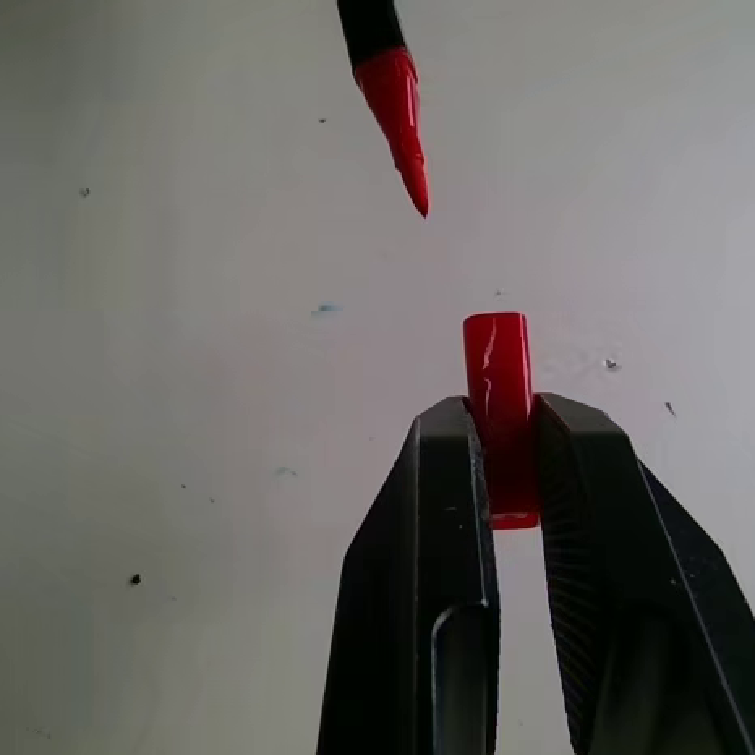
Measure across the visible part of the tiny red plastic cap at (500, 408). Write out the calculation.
Physical size ≈ 3.3 cm
Endpoints: (493, 313), (510, 527)
Size in pixels = √((510 − 493)² + (527 − 313)²) = 215 px
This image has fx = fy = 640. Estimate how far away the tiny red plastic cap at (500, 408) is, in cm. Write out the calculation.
Distance from the camera = focal length × physical size ÷ size in pixels = 640 × 3.3 ÷ 215 = 9.8 cm
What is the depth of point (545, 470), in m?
0.089
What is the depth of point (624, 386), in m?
0.186
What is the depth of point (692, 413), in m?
0.192
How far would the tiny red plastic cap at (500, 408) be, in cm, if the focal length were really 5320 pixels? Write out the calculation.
Distance from the camera = focal length × physical size ÷ size in pixels = 5320 × 3.3 ÷ 215 = 81.7 cm
